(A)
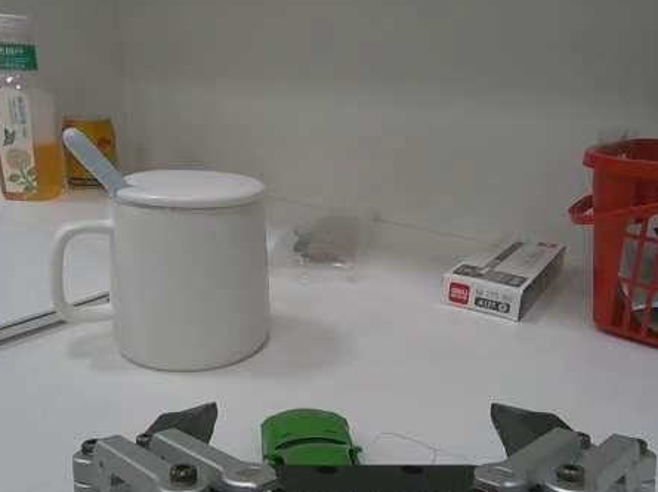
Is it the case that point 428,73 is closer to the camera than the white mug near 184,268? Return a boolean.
False

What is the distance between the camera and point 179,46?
31.6 in.

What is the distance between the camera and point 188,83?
31.8 in.

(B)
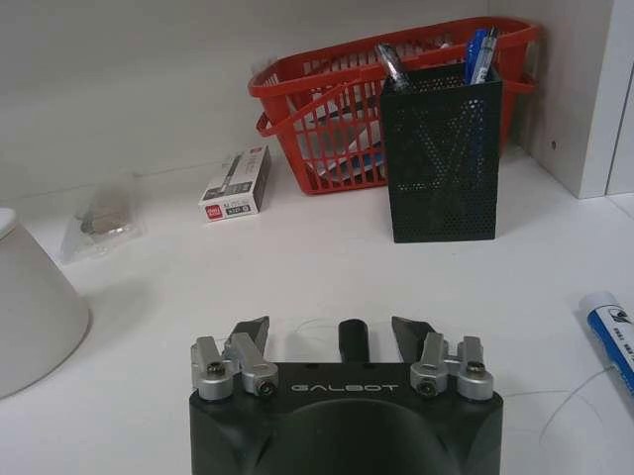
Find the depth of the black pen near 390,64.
11.2 in.

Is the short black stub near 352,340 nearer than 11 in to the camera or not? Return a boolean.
True

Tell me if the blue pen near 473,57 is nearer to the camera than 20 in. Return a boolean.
True

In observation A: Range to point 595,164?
14.0 in.

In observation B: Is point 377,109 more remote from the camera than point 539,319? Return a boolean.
True

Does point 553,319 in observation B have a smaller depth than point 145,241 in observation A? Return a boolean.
True

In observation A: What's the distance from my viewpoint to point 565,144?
20.8 in.

